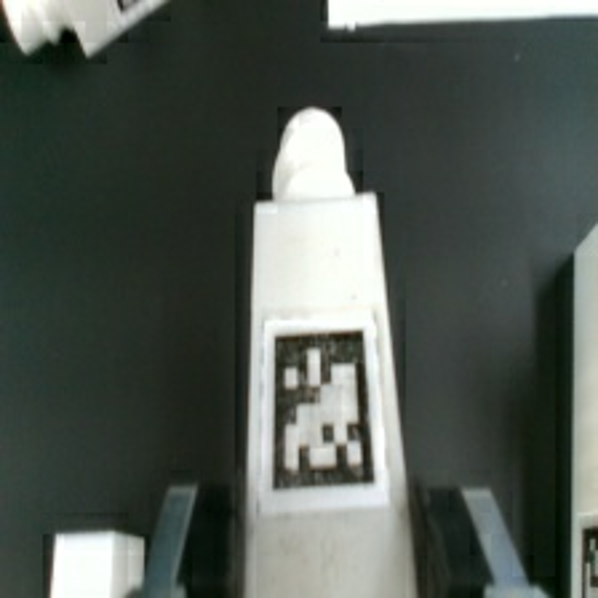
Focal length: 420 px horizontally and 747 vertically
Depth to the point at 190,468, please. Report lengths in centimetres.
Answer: Around 17.7 cm.
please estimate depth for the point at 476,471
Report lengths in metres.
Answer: Around 0.177 m.
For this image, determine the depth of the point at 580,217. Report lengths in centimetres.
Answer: Around 20.0 cm.
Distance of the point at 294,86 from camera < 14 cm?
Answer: No.
